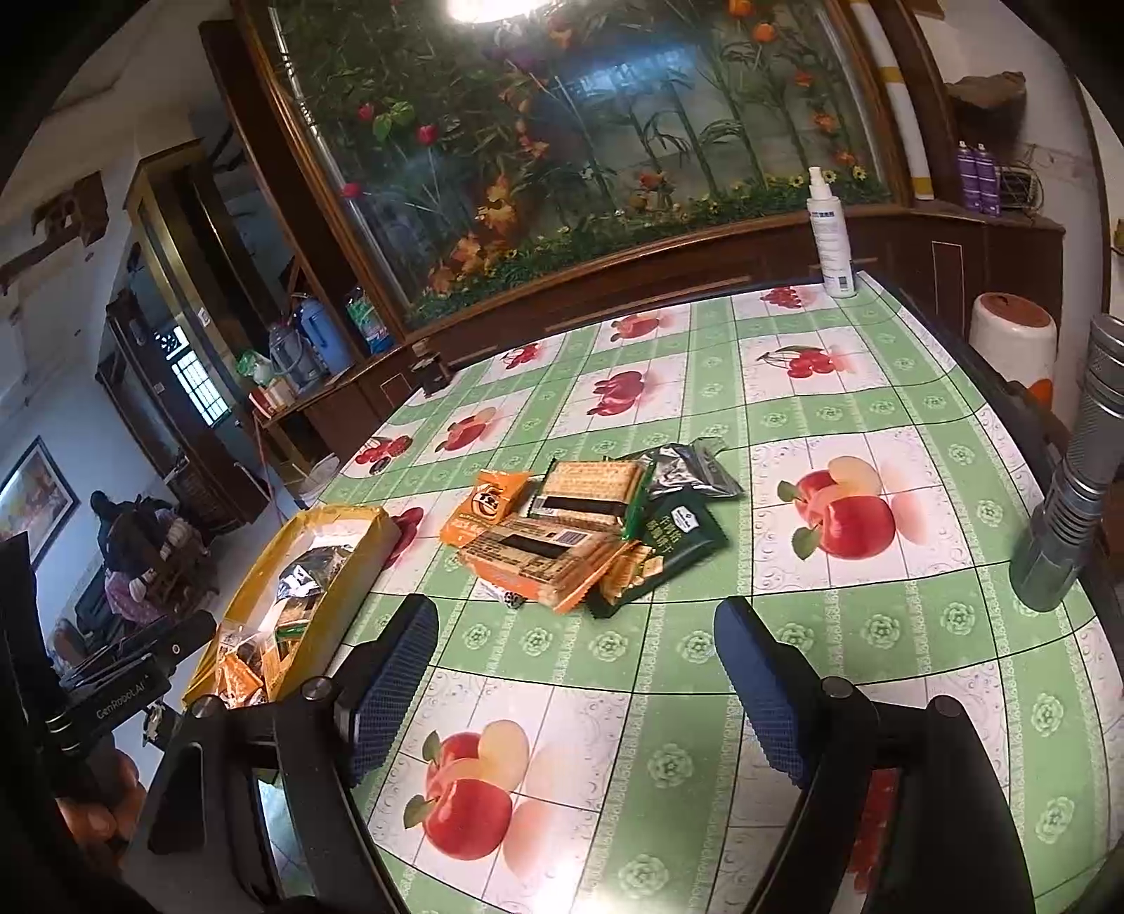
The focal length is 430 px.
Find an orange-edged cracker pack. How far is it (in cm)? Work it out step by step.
Pixel: (489, 503)
Edges: (458, 547), (507, 472)
Apparent size = sqrt((507 - 458)^2 + (547 - 472)^2) = 90 px
True size: about 8.0 cm
Distance = focal length * true size / apparent size = 430 * 8.0 / 90 = 38.2 cm
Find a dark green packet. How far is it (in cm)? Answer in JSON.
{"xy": [681, 531], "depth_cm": 25.3}
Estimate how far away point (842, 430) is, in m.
0.285
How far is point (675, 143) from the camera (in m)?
0.943
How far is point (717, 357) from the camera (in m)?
0.439
